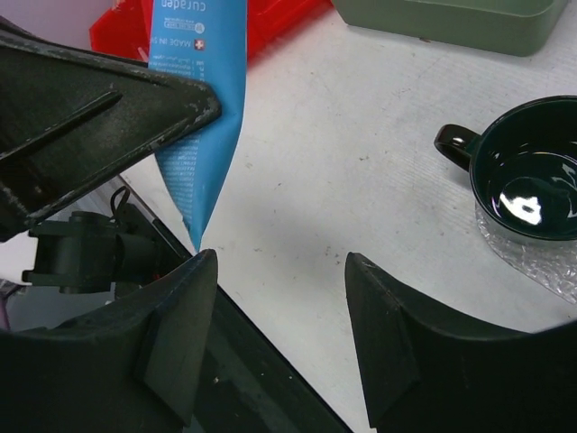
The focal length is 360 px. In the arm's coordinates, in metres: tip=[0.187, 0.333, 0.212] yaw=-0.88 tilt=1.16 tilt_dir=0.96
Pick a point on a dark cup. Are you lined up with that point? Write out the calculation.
Dark cup: pixel (519, 164)
Going straight down, the gripper lands at: (401, 278)
Error right in the picture ≈ 0.103 m
Error up in the picture ≈ 0.086 m
Picture right, in the arm's axes = (cos(yaw), sin(yaw)) = (cos(-0.88), sin(-0.88)) = (0.637, -0.771)
Picture up, in the arm's axes = (-sin(yaw), cos(yaw)) = (0.771, 0.637)
Move = error right * picture right + error up * picture up = 0.103 * (0.637, -0.771) + 0.086 * (0.771, 0.637) = (0.132, -0.025) m
New position = tip + move = (0.187, 0.333) + (0.132, -0.025) = (0.319, 0.308) m
Length of the move = sqrt(0.132^2 + (-0.025)^2) = 0.134 m
Lined up (within 0.02 m)? 0.134 >= 0.02, so no
